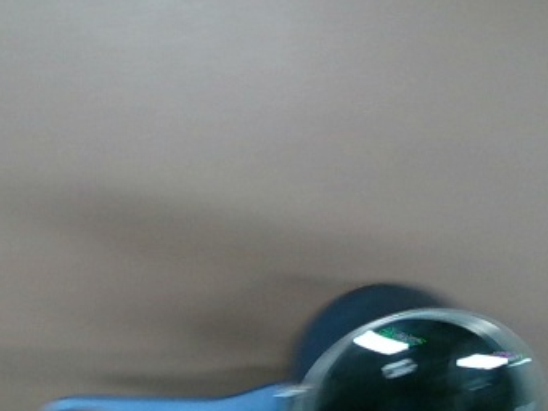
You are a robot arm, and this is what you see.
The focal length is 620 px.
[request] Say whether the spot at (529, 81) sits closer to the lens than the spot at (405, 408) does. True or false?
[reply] false
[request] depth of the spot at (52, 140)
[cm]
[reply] 46.4 centimetres
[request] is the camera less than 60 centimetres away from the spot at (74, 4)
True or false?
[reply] true
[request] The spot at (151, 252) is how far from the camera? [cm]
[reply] 49.2 centimetres
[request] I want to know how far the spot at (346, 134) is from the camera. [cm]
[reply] 49.4 centimetres
